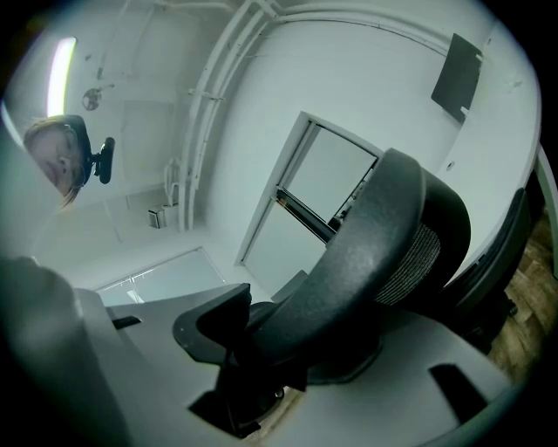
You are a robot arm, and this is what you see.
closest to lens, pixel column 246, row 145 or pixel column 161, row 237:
pixel column 246, row 145
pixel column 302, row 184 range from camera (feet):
4
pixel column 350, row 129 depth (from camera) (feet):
2
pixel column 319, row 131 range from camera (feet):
3
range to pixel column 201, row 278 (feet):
5
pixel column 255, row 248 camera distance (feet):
6
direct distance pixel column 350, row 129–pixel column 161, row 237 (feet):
9
